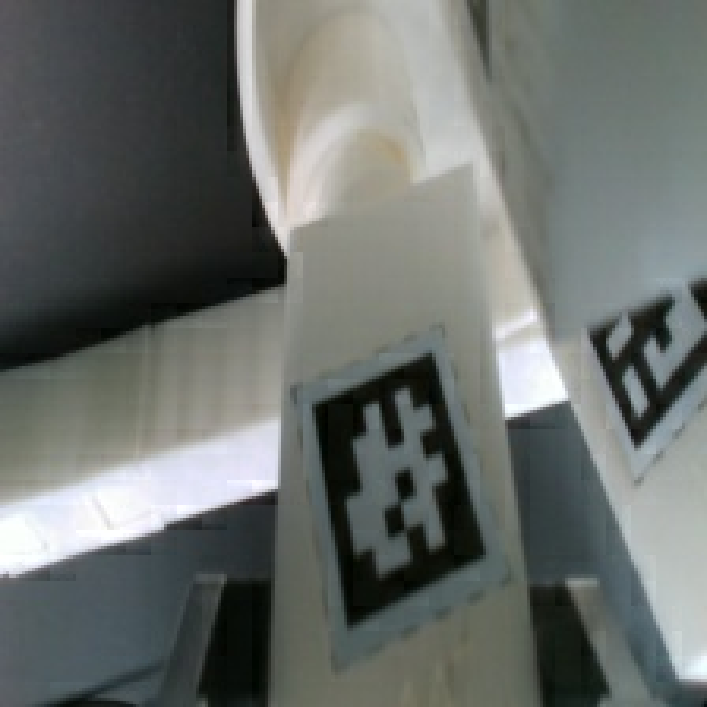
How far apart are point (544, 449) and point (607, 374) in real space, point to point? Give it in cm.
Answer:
Approximately 13.6 cm
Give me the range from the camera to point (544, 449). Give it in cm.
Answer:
Approximately 22.7 cm
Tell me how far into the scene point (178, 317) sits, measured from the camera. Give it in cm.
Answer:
Approximately 16.2 cm
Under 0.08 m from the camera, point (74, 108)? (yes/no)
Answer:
No
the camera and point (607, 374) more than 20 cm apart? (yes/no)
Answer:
No
